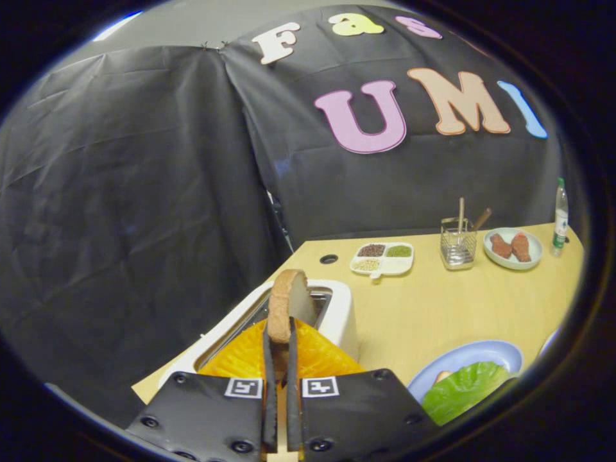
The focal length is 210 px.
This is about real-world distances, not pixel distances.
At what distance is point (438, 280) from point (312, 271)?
0.336 metres

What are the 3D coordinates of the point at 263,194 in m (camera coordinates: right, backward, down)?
(-0.186, -0.864, -0.177)

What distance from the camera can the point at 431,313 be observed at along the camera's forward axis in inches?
12.18

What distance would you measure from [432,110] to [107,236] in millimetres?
1111

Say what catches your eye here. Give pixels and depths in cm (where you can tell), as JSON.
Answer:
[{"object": "pale wooden table", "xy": [432, 314], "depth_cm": 30.5}, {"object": "white toaster", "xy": [339, 307], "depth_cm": 16.5}, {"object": "blue plate", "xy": [478, 353]}]

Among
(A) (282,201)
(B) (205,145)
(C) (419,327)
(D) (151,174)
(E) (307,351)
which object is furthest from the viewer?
(A) (282,201)

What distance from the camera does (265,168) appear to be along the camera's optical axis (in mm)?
867

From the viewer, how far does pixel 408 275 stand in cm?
44.7

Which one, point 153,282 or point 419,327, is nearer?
point 419,327

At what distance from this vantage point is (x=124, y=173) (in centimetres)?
40.8

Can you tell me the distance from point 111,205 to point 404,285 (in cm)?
77.4

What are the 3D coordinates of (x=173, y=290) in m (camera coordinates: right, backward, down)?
(-0.395, -0.509, 0.202)

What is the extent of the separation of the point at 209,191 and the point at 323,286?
1.993 ft

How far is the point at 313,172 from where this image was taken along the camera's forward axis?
2.661ft

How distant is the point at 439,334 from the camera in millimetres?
256

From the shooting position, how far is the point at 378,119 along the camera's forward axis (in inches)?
24.95

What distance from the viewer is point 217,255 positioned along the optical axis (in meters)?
0.654

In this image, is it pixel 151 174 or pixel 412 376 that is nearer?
pixel 412 376
